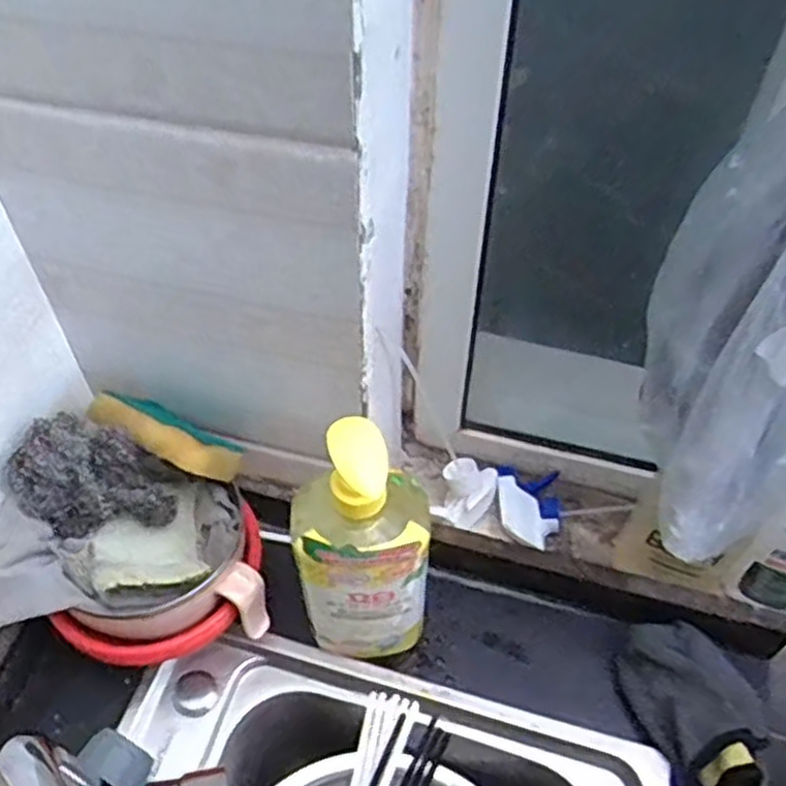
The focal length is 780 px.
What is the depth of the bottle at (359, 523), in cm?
55.9
